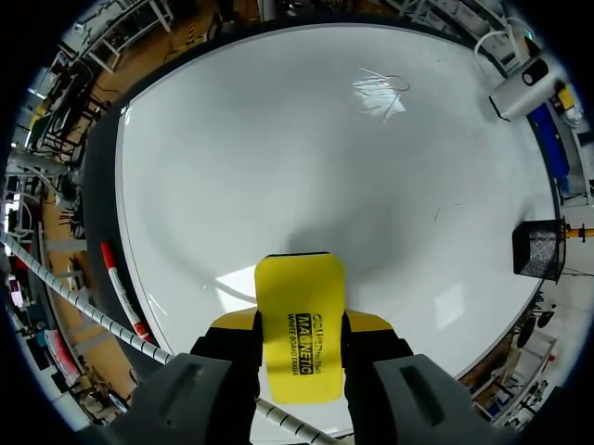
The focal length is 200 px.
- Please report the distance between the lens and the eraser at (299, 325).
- Seen from the camera, the eraser at (299, 325) lies at a depth of 9.2 centimeters.
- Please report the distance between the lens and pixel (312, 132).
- Seen from the camera, pixel (312, 132) lies at a depth of 16.8 centimeters.
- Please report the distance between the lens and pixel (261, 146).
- Seen from the camera, pixel (261, 146) lies at a depth of 16.8 centimeters.
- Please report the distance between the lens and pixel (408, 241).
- Seen from the camera, pixel (408, 241) lies at a depth of 16.4 centimeters.
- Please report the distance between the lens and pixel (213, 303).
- Seen from the camera, pixel (213, 303) lies at a depth of 16.2 centimeters.
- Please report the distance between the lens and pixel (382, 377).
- Seen from the camera, pixel (382, 377) lies at a depth of 4.3 centimeters.
